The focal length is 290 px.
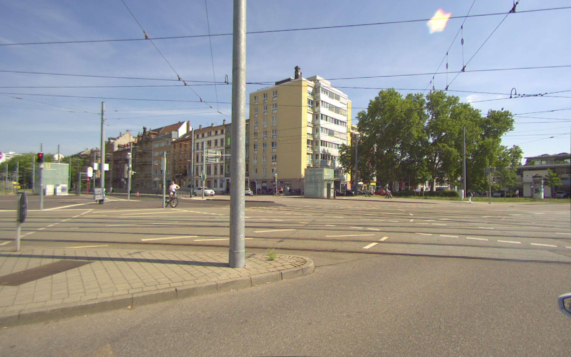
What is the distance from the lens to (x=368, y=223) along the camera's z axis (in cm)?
1110

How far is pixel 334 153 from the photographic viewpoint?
218 ft

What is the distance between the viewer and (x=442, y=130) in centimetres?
6047

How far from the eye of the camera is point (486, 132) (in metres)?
57.8

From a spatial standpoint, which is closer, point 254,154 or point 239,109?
point 239,109

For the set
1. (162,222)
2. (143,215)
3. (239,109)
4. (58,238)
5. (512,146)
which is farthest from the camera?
(512,146)

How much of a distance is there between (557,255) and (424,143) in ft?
202

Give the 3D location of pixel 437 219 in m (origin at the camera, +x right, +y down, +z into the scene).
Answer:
(6.69, 1.65, 13.10)

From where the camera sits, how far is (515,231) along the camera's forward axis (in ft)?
31.1

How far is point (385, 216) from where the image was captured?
14055 mm

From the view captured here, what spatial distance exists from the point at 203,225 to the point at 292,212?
21.2 ft

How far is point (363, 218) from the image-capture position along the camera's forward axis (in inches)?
508

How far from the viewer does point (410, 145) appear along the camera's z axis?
172ft

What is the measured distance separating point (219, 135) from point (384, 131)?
1664 inches

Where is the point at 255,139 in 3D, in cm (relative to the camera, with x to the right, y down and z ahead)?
(-753, -901, 6723)

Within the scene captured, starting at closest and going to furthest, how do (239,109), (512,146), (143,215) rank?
(239,109)
(143,215)
(512,146)

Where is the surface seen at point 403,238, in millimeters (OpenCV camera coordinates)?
(3151, 1506, 7990)

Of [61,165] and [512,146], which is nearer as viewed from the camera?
[61,165]

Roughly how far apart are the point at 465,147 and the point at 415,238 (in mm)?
52296

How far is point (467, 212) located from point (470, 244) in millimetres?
11376

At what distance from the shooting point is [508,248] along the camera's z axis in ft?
22.2

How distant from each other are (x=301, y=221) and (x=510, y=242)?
656cm
